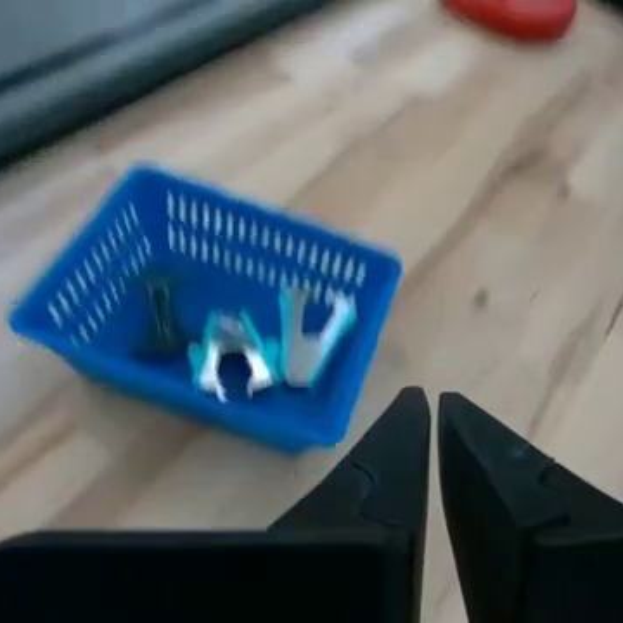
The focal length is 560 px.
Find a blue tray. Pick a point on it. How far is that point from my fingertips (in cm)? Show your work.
Where the fingertips would meet: pixel (434, 416), depth ≈ 11.0 cm
Blue tray: pixel (172, 227), depth ≈ 32.1 cm
Ahead = object depth − fingertip depth = 32.1 − 11.0 = 21.1 cm
Right of the fingertips ≈ -13.0 cm
Down from the fingertips ≈ -7.1 cm
Straight-line distance = √(ahead² + right² + down²) = √(21.1² + (-13.0)² + (-7.1)²) = 25.8 cm
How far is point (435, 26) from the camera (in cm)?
56.3
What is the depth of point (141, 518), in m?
0.28
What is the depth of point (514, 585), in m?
0.06
